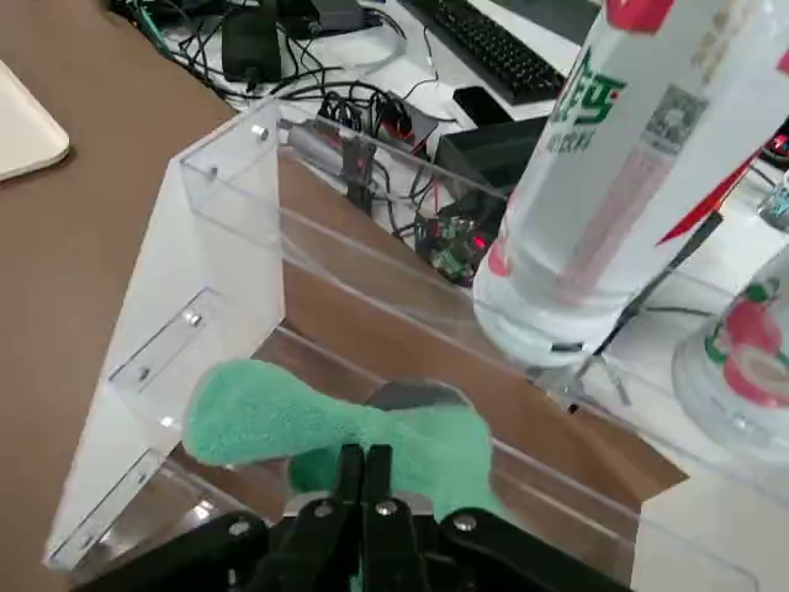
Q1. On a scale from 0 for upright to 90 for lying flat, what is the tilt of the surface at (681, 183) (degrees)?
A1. 0 degrees

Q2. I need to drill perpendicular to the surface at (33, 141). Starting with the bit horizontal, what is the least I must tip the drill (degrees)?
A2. 89 degrees

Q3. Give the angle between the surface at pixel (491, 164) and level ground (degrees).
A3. 5 degrees

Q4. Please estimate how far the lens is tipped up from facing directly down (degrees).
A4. 39 degrees

